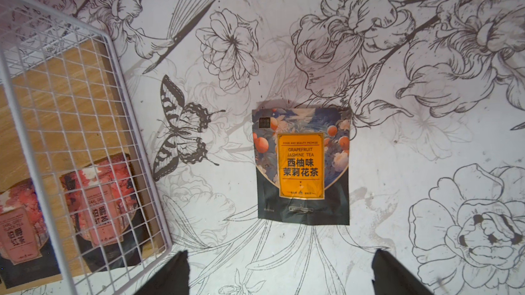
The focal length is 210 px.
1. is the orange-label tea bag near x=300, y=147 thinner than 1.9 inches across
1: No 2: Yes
2
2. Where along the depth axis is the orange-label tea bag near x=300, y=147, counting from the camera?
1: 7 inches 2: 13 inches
1
